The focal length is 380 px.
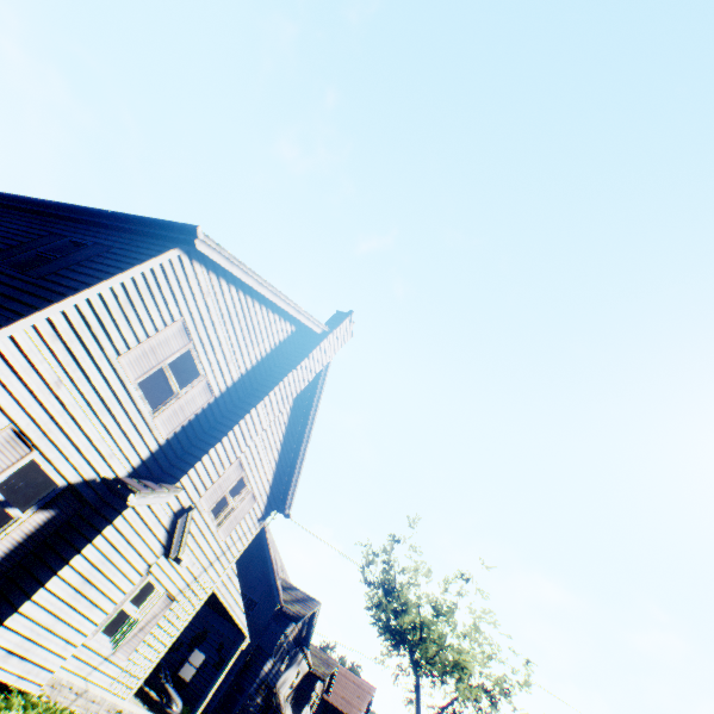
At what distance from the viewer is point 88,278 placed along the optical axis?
23.3 ft

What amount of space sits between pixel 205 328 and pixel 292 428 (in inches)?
233

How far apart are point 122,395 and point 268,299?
15.1 feet

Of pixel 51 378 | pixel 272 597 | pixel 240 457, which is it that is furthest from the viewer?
pixel 272 597

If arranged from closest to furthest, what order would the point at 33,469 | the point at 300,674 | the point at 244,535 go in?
the point at 33,469 < the point at 244,535 < the point at 300,674

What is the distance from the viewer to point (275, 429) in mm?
12996

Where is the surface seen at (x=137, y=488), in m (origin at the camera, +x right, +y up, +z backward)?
(-4.61, -2.75, -7.89)

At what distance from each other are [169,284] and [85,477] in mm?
4211

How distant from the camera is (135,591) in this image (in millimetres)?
9322

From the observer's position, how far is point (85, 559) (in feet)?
23.9

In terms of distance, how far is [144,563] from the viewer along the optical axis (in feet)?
28.3

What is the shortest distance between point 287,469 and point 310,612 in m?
17.3

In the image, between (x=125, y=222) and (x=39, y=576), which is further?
(x=125, y=222)

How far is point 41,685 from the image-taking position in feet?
23.4

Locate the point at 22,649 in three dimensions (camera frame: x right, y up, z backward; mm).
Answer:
(-5968, -5189, -6639)

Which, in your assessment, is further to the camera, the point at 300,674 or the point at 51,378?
the point at 300,674

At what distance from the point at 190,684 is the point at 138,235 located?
26.0 meters

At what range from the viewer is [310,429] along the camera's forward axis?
14220 mm

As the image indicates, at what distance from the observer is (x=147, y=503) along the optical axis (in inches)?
320

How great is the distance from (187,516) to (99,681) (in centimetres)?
450

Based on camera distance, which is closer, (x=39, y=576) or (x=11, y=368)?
(x=11, y=368)

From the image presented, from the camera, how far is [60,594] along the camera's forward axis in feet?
23.0

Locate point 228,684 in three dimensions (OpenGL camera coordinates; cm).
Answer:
(-759, -1914, -2180)
